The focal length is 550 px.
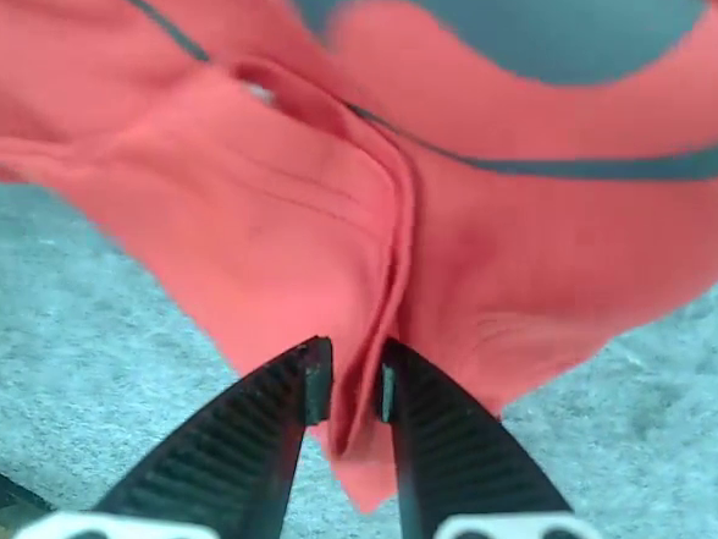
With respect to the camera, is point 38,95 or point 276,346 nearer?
point 38,95

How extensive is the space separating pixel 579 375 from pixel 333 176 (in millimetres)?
99

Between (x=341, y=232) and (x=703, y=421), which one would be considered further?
(x=703, y=421)

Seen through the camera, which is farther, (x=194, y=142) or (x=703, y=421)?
(x=703, y=421)

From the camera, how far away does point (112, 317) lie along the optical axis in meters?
0.172

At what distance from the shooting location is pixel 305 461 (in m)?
0.208

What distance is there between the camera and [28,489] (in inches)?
9.77

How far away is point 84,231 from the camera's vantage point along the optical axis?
15.2cm

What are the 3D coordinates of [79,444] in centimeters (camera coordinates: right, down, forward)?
(-10.9, 6.8, 22.0)

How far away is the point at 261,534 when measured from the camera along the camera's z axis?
84 mm

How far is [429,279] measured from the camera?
0.133 m

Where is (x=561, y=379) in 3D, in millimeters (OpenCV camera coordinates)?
(61, 33, 166)

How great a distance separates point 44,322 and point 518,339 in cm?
14.5

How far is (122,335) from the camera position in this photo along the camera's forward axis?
6.96 inches

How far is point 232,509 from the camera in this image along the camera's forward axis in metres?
0.081

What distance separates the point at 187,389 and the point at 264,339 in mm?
55

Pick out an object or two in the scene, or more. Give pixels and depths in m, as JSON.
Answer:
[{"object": "red shirt", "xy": [507, 265], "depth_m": 0.125}]

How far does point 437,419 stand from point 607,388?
88mm
